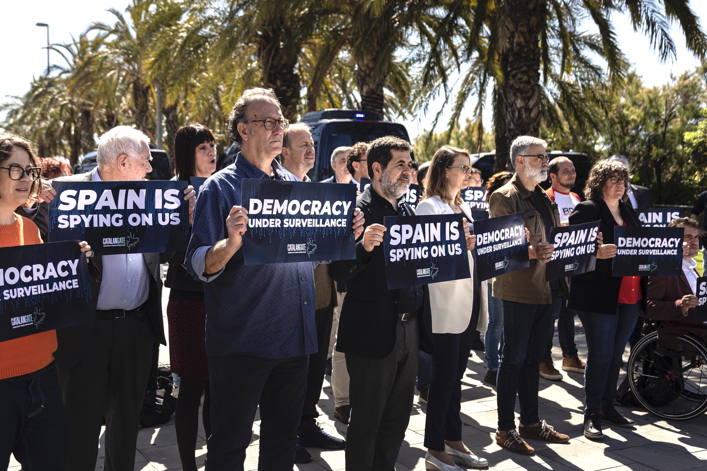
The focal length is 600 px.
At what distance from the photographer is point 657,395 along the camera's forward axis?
16.7 feet

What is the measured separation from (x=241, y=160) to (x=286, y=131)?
1.66 m

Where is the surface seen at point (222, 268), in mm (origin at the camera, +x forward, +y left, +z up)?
(2555, 555, -141)

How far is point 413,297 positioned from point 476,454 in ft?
5.12

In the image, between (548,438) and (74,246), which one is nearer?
(74,246)

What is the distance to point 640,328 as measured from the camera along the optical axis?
6.29 metres

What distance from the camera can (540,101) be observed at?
41.8 ft

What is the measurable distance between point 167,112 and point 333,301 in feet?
73.6

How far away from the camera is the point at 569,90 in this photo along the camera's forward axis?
15227 millimetres

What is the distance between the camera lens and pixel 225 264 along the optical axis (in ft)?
8.62

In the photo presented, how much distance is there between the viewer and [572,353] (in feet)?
21.1

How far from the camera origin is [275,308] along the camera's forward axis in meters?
2.71

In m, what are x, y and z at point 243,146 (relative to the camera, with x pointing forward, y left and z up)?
(2.88, 0.53, 0.42)

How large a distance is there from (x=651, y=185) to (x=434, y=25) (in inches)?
511

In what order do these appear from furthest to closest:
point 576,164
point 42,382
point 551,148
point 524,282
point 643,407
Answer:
point 551,148 > point 576,164 > point 643,407 > point 524,282 > point 42,382

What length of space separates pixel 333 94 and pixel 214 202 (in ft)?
62.2

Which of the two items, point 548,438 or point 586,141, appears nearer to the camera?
point 548,438

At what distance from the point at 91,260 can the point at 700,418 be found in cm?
495

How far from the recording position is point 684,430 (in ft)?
15.6

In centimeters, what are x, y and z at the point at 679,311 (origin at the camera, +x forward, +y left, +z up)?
(486, -264, -62)

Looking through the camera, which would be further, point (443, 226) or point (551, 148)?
point (551, 148)

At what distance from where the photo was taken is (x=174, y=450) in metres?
4.14

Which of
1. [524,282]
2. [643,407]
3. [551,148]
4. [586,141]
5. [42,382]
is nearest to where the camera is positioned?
[42,382]
